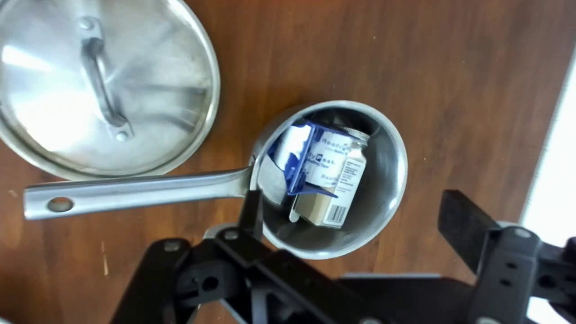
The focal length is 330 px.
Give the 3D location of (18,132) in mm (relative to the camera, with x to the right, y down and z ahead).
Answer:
(-237, -28, 289)

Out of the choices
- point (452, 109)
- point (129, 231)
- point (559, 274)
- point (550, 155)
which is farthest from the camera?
point (550, 155)

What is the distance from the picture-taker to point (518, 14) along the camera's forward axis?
0.40m

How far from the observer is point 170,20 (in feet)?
0.97

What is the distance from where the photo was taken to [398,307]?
8.4 centimetres

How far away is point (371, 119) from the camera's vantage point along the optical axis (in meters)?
0.30

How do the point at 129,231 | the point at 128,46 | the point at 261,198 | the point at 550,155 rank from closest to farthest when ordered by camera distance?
the point at 261,198 < the point at 128,46 < the point at 129,231 < the point at 550,155

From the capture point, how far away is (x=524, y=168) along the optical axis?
0.48 m

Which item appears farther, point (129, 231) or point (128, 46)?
point (129, 231)

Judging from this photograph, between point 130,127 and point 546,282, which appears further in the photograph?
point 130,127

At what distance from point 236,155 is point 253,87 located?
0.244ft

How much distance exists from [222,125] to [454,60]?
0.28 meters

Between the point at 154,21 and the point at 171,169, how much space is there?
0.14 metres

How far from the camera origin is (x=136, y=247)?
0.35m

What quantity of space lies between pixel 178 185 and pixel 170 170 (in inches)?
4.24

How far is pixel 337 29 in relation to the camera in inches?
13.55

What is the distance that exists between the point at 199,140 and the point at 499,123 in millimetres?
390

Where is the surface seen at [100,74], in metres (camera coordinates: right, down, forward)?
(-0.159, -0.074, 0.278)

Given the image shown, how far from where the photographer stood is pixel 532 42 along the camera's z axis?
41.9 cm

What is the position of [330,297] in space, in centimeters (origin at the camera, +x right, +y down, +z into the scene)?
(0.9, 3.2, 7.8)

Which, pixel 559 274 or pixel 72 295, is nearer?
pixel 559 274

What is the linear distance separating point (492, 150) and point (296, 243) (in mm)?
329

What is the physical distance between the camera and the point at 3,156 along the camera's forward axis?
0.962 ft
